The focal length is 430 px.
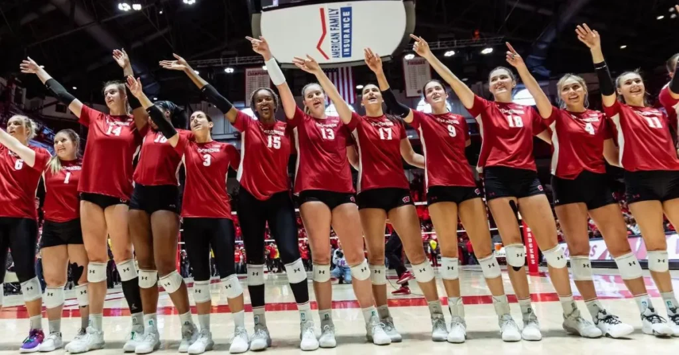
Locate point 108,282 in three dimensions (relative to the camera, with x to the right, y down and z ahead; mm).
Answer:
(-6038, 2746, 11227)

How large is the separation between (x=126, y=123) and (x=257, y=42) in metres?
1.32

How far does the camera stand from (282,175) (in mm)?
3219

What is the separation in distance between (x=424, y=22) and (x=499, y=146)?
47.8 ft

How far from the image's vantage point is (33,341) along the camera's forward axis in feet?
10.9

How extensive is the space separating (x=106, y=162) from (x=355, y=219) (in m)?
2.00

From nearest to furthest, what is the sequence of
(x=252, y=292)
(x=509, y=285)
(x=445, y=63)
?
(x=252, y=292), (x=509, y=285), (x=445, y=63)

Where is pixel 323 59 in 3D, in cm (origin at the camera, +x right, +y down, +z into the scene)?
(-25, -180, 655)

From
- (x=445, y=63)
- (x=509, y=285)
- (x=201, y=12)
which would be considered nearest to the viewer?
(x=509, y=285)

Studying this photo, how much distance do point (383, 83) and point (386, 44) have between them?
339 cm

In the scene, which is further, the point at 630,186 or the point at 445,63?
the point at 445,63

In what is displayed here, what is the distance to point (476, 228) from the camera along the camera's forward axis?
313 cm

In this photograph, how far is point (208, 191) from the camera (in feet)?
10.4

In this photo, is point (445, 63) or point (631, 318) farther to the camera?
point (445, 63)

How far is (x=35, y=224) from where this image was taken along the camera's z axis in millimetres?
3660

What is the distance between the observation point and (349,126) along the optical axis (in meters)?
3.35

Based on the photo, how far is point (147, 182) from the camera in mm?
3219

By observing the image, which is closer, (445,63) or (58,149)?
(58,149)

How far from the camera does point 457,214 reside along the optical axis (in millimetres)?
3219

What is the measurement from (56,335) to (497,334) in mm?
3391

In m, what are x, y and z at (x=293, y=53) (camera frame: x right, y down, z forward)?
(-0.68, -1.83, 6.33)

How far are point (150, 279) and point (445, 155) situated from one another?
2.43 metres

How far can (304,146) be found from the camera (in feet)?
10.7
